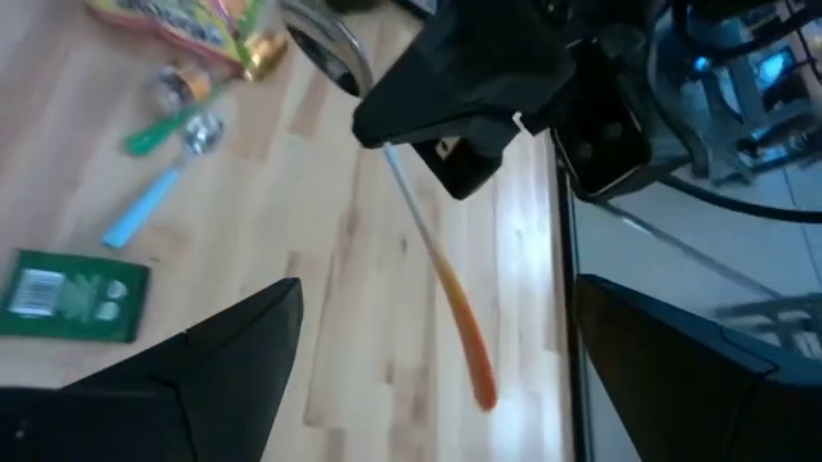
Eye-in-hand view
> How big is the sideways gap from the hand to the green seasoning can at 72,295, and which way? Answer in a sentence.
The left-right offset of the green seasoning can at 72,295 with respect to the end effector is 24.3 cm to the left.
> From the fingertips, how far forward (along the gripper axis) is the green seasoning can at 72,295? Answer in a sentence.
Ignoring sideways offset, the green seasoning can at 72,295 is ahead of the fingertips along the gripper's axis by 15.4 cm.
